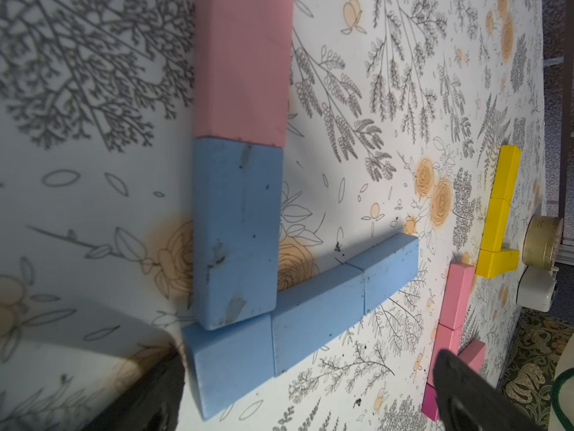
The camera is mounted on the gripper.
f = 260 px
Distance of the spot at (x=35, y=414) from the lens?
0.078 meters

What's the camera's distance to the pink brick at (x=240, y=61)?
0.081 meters

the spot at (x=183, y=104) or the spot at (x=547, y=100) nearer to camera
the spot at (x=183, y=104)

